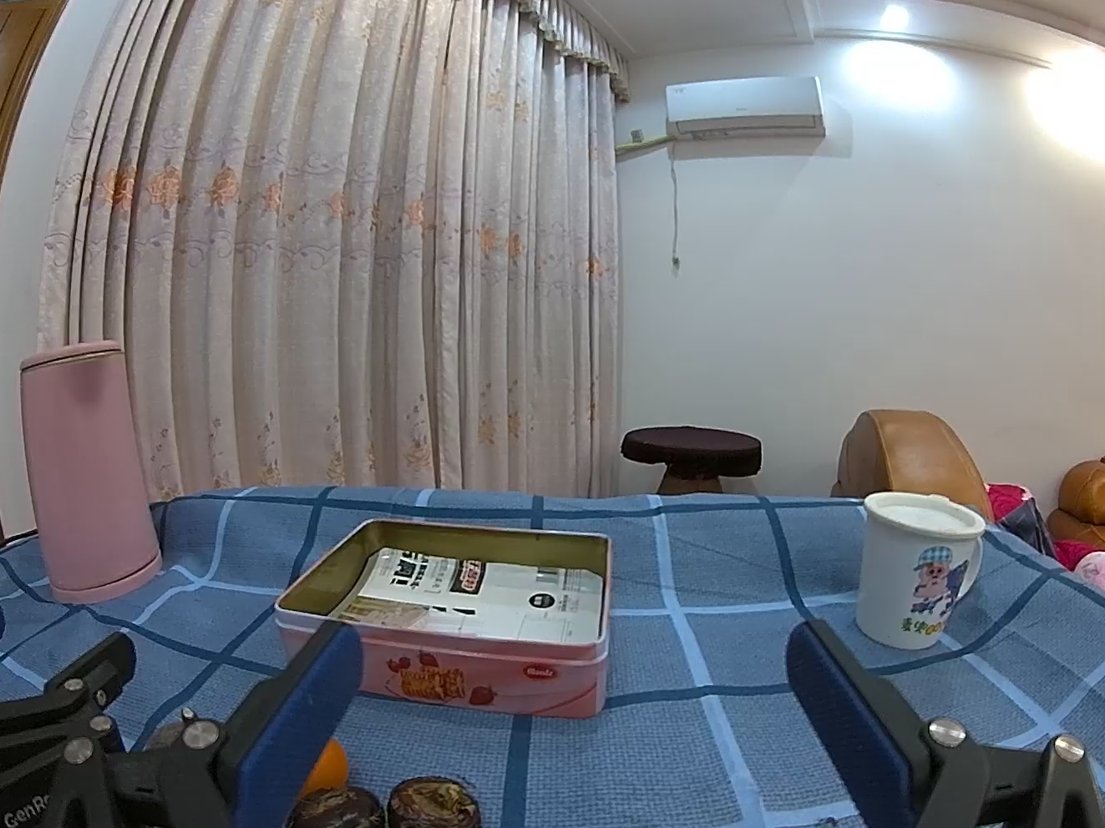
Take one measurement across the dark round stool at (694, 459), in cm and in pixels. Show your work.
True size ~ 53.1 cm
Endpoints: (638, 461), (761, 457)
Apparent size = sqrt((761 - 638)**2 + (461 - 457)**2) = 123 px
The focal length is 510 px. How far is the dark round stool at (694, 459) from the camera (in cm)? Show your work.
Distance from the camera = focal length * true size / apparent size = 510 * 53.1 / 123 = 220.2 cm
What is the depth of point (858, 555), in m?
0.407
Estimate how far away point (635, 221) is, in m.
2.517
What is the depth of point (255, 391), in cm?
106.3
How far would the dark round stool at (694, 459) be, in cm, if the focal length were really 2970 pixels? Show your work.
Distance from the camera = focal length * true size / apparent size = 2970 * 53.1 / 123 = 1282.2 cm
